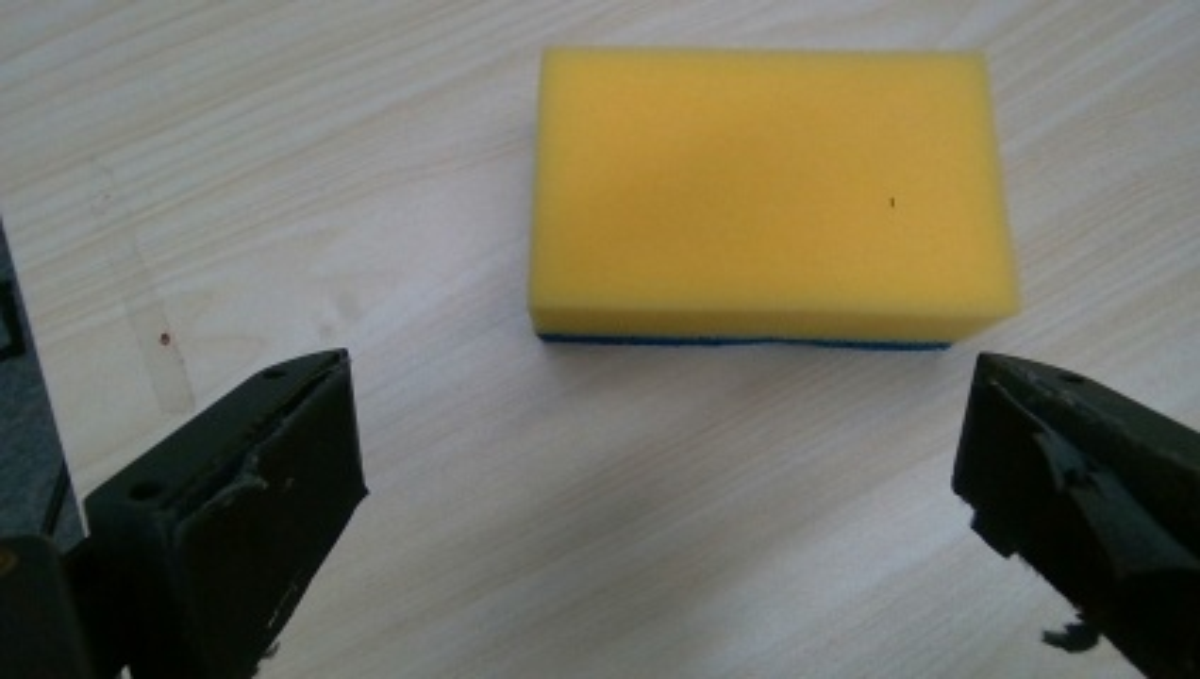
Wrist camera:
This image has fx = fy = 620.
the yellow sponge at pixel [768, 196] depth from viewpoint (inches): 5.6
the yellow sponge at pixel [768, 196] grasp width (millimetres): 71
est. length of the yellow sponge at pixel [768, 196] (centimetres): 10.7
